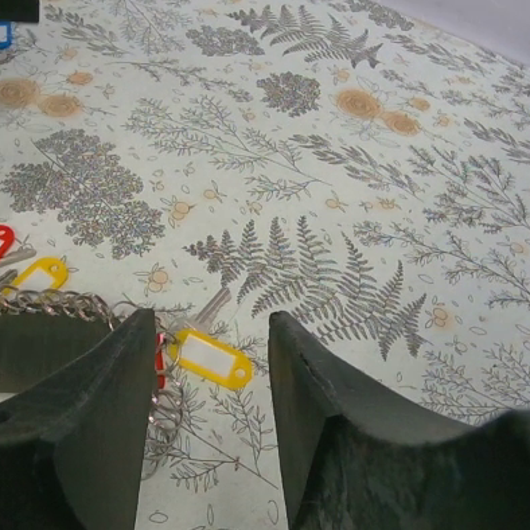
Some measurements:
Query: Find the distance between the yellow-tagged key @ (195, 350) and the camera.
Options: 0.297 m | 0.480 m | 1.259 m | 0.778 m
Result: 0.297 m
Query: How far across, left or right, is the yellow-tagged key @ (195, 350) from the jaws?
Result: Left 0.009 m.
